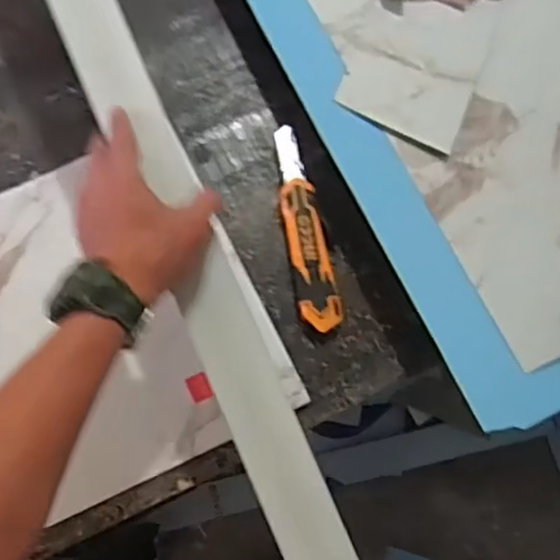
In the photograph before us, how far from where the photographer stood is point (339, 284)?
2.073 feet

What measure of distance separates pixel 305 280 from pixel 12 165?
0.987 feet

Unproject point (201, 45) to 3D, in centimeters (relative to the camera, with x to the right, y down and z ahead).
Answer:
(-8.3, -22.7, 70.1)

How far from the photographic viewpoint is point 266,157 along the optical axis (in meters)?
0.66

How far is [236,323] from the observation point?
1.636 ft

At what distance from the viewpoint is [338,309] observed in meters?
0.60

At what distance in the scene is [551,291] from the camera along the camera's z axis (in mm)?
639

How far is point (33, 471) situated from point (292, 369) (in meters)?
0.28

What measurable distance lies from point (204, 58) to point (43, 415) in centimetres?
44.6

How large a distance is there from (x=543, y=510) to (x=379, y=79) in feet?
3.78

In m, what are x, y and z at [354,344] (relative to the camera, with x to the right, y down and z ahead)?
(0.066, 0.064, 0.610)

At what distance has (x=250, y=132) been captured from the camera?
66.6cm

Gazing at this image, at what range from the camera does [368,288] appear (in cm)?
63.1

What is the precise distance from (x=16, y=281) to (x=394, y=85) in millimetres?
406

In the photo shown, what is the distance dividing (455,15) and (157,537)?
3.334 ft

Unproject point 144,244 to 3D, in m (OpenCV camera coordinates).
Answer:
(-0.096, -0.021, 0.455)

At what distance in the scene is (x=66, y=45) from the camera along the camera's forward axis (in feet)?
1.80

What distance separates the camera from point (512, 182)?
681 millimetres
